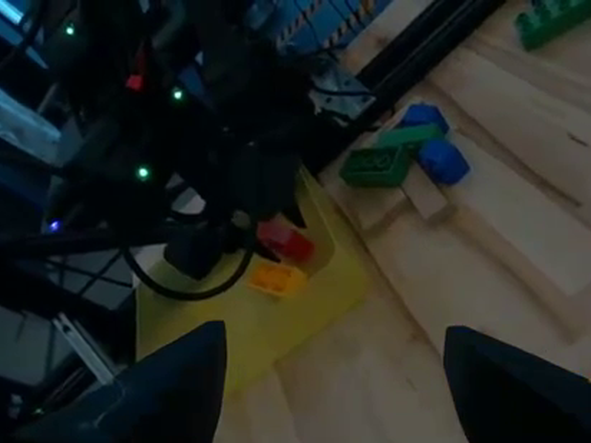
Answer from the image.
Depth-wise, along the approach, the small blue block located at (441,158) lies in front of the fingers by 0.31m.
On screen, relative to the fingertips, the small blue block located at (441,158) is higher.
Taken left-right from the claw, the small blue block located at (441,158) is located 0.11m right.
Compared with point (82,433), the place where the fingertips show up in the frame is higher.
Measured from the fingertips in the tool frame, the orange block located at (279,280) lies 0.03m left, 0.13m down and 0.35m forward.
